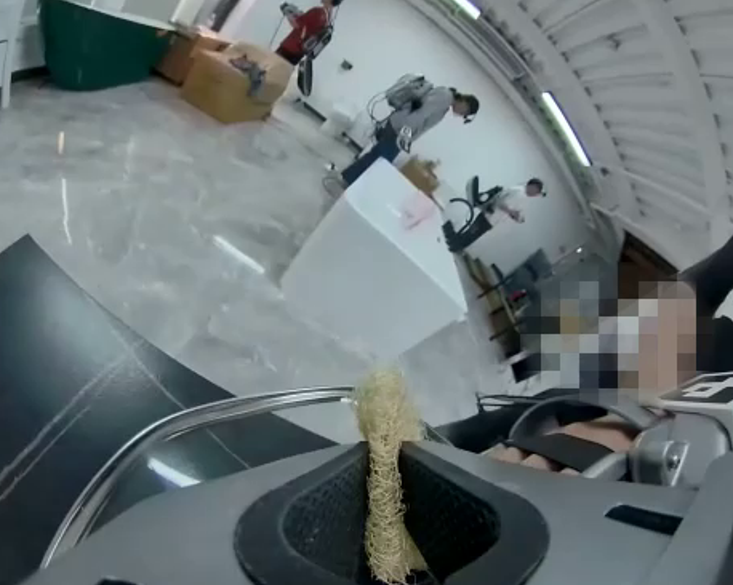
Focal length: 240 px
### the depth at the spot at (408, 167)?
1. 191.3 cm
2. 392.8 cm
2.

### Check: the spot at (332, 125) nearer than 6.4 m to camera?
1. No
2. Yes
2.

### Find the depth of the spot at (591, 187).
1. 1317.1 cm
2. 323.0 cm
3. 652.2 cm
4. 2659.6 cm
2.

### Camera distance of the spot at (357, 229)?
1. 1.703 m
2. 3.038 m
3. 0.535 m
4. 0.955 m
4.

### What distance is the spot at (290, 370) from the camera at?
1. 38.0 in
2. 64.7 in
1.

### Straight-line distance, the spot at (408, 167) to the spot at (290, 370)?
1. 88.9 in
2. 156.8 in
2.

